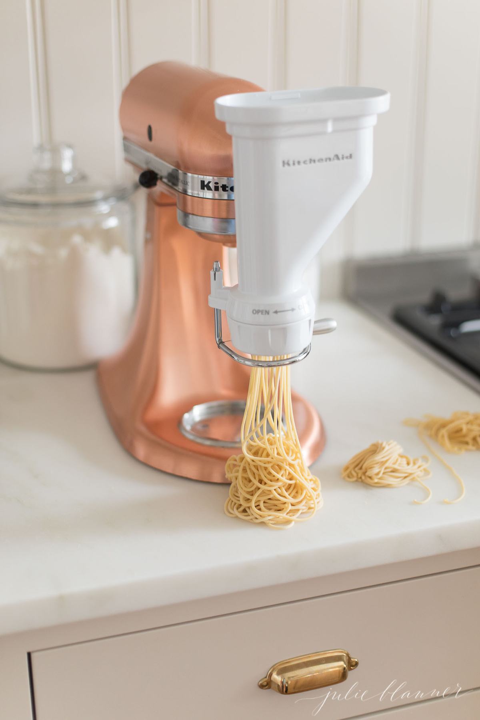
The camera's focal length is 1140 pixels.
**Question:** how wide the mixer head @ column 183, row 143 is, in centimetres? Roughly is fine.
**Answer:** 15cm

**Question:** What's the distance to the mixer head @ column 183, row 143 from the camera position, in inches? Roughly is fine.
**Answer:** 36in

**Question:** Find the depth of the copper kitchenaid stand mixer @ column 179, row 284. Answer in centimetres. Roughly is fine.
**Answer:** 104cm

